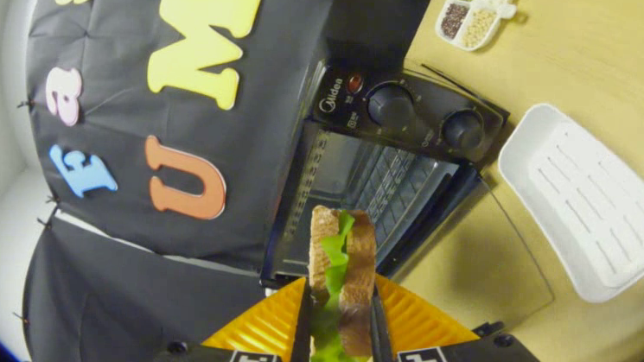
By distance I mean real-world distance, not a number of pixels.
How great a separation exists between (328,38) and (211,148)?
1.496 feet

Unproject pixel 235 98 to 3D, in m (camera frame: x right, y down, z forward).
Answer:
(-0.223, -0.235, 0.661)

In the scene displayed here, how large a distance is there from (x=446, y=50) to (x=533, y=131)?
0.902ft

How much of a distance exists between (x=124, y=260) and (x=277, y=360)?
3.543ft

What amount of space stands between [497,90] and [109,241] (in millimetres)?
1183

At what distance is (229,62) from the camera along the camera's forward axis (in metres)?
0.603

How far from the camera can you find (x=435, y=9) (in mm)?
389

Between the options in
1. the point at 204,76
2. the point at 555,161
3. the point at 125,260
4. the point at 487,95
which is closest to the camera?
the point at 555,161

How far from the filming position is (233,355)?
0.216ft

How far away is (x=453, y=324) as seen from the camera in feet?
0.276

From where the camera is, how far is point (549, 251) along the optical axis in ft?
0.506

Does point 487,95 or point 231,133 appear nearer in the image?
point 487,95

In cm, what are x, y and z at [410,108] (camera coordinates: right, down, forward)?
(6.6, -6.1, 19.4)

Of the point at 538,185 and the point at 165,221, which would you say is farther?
the point at 165,221

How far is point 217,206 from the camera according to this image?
0.843m

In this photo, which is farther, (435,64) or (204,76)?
(204,76)

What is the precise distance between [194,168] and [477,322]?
31.30 inches

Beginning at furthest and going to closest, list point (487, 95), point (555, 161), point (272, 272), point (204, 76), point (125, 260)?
point (125, 260), point (204, 76), point (272, 272), point (487, 95), point (555, 161)

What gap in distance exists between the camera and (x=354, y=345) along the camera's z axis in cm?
10.5

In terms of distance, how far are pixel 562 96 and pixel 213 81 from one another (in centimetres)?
71.0

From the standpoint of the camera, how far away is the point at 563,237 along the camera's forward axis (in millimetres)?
139

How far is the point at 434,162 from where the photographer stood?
0.284 meters

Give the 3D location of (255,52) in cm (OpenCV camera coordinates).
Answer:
(-16.3, -34.5, 58.7)
